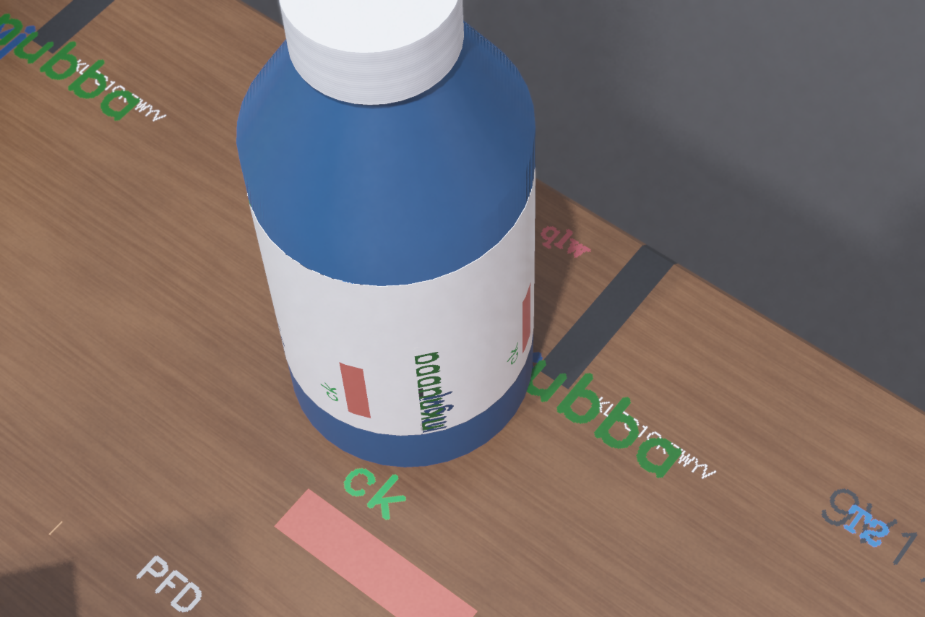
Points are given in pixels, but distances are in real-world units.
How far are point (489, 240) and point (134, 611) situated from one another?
11.4 centimetres

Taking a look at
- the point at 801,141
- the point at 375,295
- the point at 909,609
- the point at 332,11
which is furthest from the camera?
the point at 801,141

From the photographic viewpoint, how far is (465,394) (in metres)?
0.340

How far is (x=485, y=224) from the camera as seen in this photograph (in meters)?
0.296

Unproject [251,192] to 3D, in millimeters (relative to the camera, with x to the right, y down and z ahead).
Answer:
(-38, -21, 300)

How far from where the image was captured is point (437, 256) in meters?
0.295

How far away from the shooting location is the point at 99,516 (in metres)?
0.358

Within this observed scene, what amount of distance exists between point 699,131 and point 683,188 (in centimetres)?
4.8

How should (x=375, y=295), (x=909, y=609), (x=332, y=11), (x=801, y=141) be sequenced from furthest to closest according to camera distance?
(x=801, y=141), (x=909, y=609), (x=375, y=295), (x=332, y=11)

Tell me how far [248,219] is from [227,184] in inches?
0.46

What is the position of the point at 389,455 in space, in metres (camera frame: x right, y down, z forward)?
(-0.016, 0.031, 0.358)

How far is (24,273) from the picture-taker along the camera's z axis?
0.391 meters

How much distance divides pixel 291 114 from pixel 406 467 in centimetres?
10.3

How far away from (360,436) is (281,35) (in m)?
0.125

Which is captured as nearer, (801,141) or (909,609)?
(909,609)

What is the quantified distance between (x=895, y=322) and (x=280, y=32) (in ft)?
1.435

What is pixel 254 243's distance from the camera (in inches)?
15.51

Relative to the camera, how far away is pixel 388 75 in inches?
10.62

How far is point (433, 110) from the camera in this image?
0.281 metres

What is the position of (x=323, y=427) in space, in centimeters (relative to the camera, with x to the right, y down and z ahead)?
(-3.0, 2.6, 36.1)

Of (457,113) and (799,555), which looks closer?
(457,113)

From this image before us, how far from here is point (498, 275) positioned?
31.3 cm
